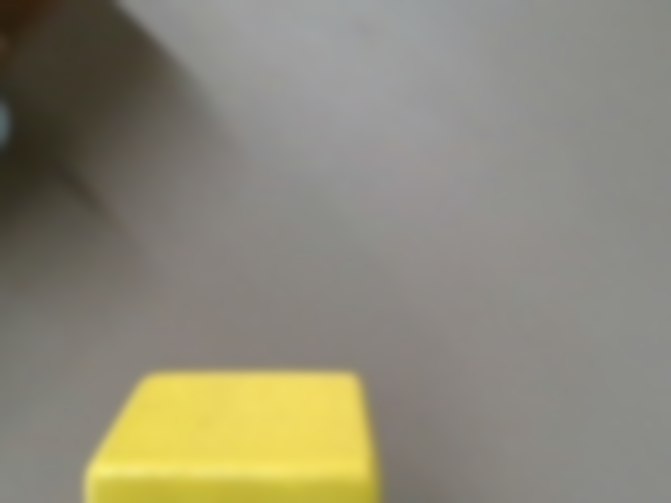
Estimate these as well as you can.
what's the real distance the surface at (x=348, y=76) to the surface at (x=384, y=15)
Approx. 1.5 in.

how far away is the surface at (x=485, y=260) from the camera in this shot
Approx. 17.4 in.

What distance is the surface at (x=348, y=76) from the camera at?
Approx. 17.6 in.

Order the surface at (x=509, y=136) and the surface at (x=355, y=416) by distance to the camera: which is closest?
The surface at (x=355, y=416).

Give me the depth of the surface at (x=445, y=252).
Approx. 17.5 in.

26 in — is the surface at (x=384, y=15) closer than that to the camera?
Yes.

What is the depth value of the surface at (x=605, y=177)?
Approx. 17.1 in.

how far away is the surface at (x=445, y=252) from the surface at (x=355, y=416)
Approx. 11.8 in.

